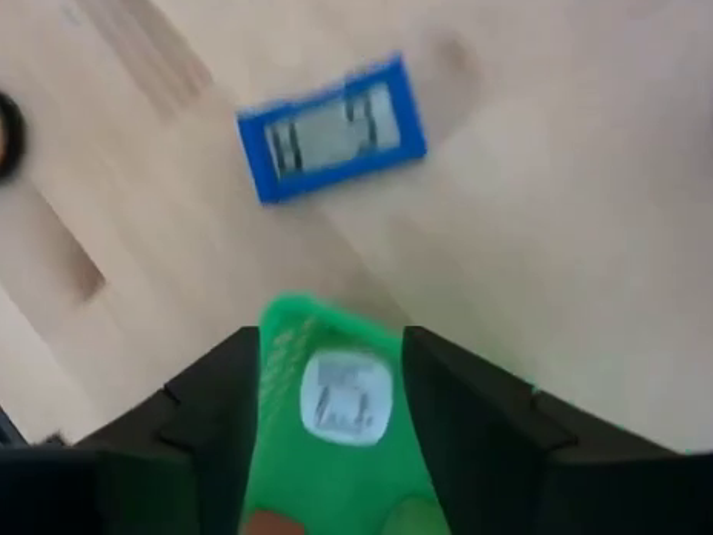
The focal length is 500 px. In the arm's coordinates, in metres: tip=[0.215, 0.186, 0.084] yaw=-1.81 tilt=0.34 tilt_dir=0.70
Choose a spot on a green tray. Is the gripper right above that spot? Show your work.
Green tray: pixel (335, 474)
Spot straight below the gripper: (373, 273)
Error right in the image ≈ -0.011 m
Error up in the image ≈ -0.084 m
Image right, in the arm's axes = (cos(yaw), sin(yaw)) = (cos(-1.81), sin(-1.81)) = (-0.237, -0.972)
Image up, in the arm's axes = (-sin(yaw), cos(yaw)) = (0.972, -0.237)
Move = error right × image right + error up × image up = -0.011 × (-0.237, -0.972) + (-0.084) × (0.972, -0.237) = (-0.079, 0.031) m
Goal = tip + move = (0.215, 0.186) + (-0.079, 0.031) = (0.136, 0.217) m
Length of the move = √((-0.079)² + 0.031²) = 0.085 m
Lined up (within 0.02 m)? 0.085 ≥ 0.02, so no
